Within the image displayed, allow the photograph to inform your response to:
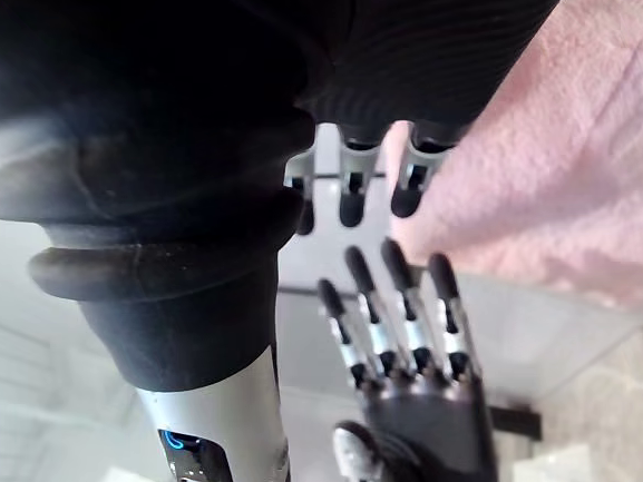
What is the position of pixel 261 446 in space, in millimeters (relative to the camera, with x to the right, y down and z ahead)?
(-17, 58, 92)

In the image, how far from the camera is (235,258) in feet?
0.199

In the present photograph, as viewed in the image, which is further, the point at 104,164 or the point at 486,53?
the point at 486,53

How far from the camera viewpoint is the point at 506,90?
6.80 inches

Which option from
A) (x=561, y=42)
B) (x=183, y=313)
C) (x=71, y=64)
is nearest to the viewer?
(x=71, y=64)

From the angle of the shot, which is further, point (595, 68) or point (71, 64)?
point (595, 68)

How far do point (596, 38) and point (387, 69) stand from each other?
0.129 meters

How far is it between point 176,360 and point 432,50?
0.087m

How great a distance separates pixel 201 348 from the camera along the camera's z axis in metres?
0.071

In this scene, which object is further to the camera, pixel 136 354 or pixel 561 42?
pixel 561 42

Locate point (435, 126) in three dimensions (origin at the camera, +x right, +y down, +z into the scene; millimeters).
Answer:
(38, -38, 113)

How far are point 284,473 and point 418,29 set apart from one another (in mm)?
128

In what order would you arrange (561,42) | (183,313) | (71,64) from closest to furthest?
(71,64), (183,313), (561,42)

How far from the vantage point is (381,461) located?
8.19 inches

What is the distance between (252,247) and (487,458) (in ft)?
0.827

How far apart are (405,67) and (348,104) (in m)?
0.019

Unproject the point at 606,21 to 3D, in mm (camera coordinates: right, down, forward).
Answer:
(117, -90, 137)

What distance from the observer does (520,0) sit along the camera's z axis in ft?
0.213

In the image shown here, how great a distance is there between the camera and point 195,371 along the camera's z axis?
2.88 inches

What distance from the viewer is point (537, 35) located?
14.8 centimetres

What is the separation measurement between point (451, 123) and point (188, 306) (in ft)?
0.300

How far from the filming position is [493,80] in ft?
0.286

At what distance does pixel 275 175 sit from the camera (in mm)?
65
